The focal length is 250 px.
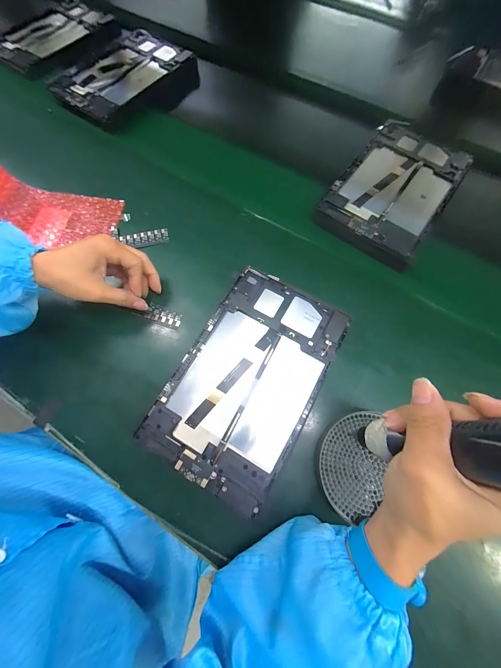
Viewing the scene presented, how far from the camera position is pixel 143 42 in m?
0.494

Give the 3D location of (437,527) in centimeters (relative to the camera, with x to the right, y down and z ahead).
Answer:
(11.2, 11.6, 15.1)

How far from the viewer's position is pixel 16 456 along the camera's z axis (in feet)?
0.747

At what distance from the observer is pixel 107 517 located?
0.304 meters

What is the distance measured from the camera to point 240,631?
214 mm

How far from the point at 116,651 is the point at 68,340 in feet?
1.009

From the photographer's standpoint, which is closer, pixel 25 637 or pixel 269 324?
pixel 25 637

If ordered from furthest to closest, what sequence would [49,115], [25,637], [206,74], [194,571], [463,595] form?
[206,74], [49,115], [194,571], [463,595], [25,637]

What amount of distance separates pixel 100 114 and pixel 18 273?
0.361 meters

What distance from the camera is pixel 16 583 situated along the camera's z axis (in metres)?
0.169

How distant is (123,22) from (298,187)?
23.90 inches

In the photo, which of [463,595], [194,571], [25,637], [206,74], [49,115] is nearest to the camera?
[25,637]

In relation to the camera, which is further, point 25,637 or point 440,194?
point 440,194

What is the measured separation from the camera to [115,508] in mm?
311

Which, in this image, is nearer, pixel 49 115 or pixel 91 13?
pixel 49 115

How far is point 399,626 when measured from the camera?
6.66 inches

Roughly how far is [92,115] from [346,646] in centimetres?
70.9

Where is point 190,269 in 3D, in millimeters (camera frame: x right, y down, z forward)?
(-87, -93, 363)

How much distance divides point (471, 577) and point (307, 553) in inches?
8.40

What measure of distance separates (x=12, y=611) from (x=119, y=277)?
303 mm

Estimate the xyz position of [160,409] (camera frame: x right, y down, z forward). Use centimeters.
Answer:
(-9.7, 8.2, 27.2)

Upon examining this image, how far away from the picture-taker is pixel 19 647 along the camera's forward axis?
0.151 metres

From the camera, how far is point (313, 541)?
20.5 centimetres
